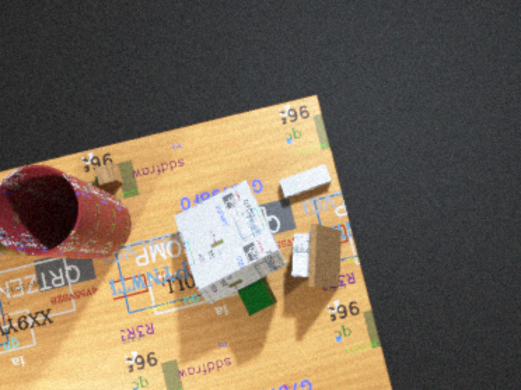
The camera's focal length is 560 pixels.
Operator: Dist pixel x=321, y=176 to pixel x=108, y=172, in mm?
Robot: About 352mm.
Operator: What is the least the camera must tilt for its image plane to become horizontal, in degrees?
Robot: About 10°.
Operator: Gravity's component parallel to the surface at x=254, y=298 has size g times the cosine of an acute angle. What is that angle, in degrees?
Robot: About 90°.
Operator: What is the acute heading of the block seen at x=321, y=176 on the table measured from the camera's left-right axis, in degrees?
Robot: About 20°.
